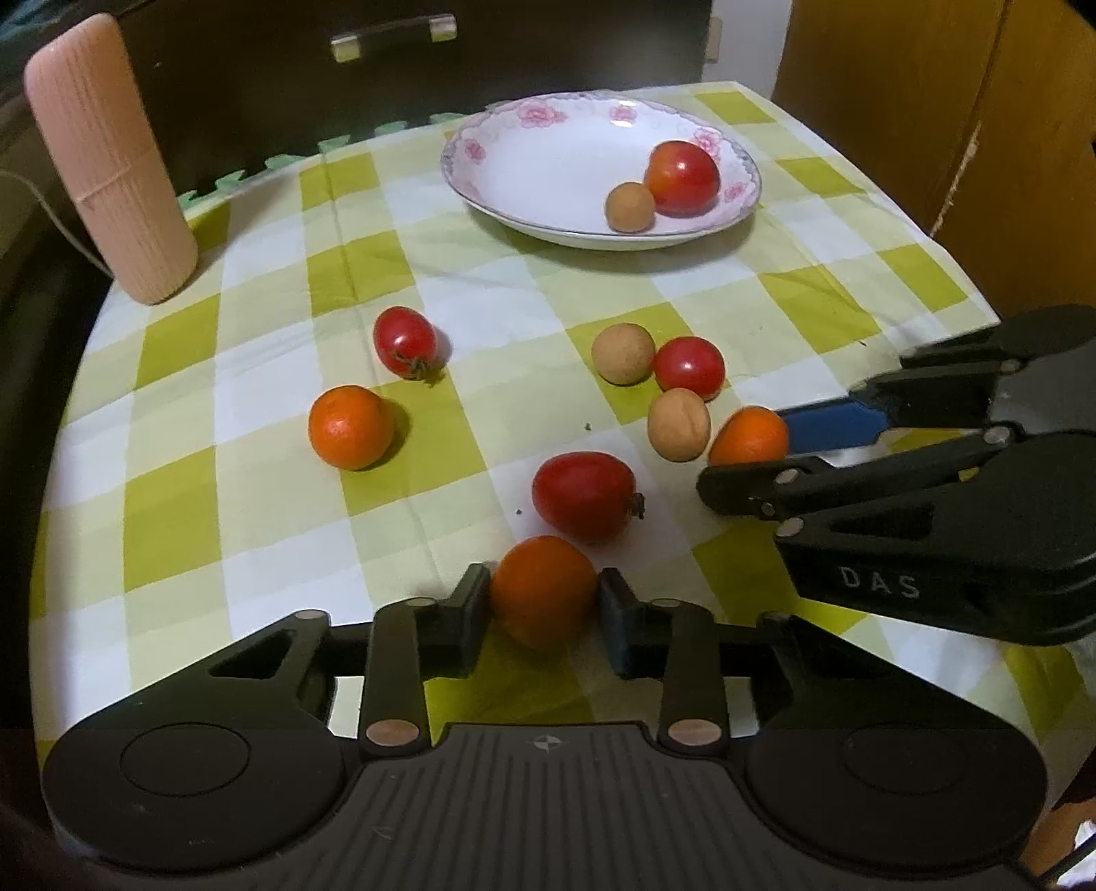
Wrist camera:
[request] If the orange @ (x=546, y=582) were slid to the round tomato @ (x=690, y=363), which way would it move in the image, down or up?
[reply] Up.
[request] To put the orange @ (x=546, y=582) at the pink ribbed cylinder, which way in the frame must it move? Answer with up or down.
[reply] Up.
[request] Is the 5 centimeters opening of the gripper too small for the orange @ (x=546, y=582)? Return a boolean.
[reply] False
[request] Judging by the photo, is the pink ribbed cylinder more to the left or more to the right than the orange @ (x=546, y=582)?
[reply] Left.
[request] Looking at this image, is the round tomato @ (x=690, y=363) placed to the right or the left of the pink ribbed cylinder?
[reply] Right.
